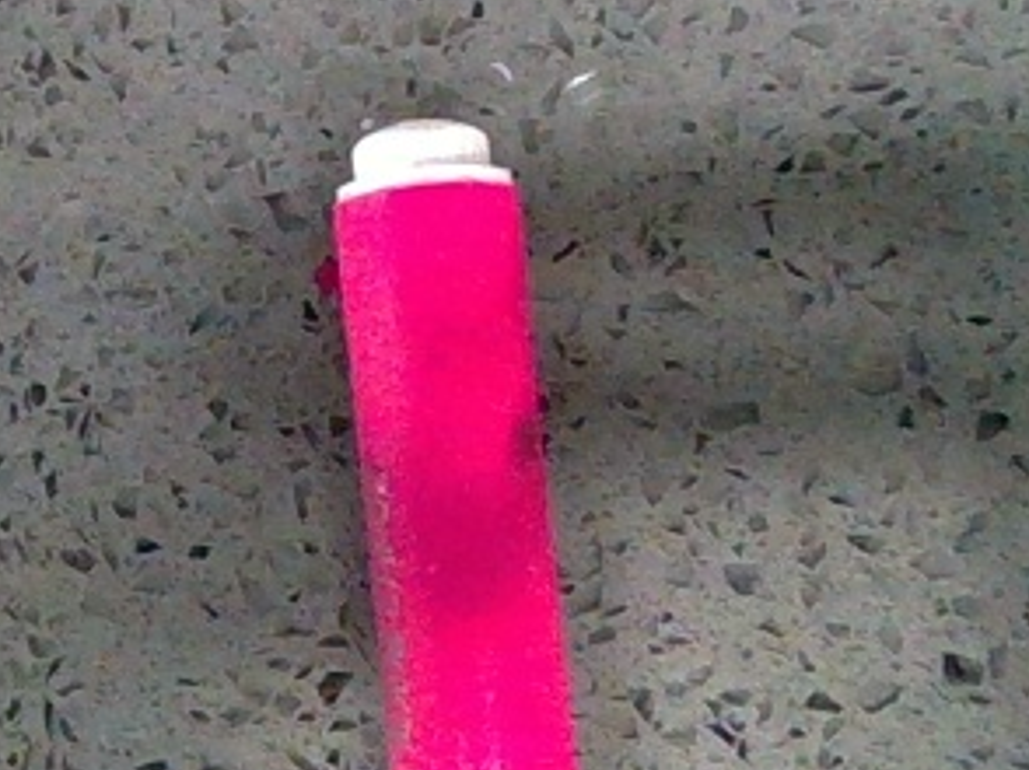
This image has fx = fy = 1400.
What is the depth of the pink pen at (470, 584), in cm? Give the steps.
Real size ≈ 1.4 cm
Edges: (372, 594), (553, 576)
Size in pixels = √((553 - 372)² + (594 - 576)²) = 182 px
Distance = focal length × real size / size in pixels = 1400 × 1.4 / 182 = 10.8 cm
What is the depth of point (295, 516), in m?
0.121
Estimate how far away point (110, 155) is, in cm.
12.7
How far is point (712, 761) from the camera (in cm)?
11.6
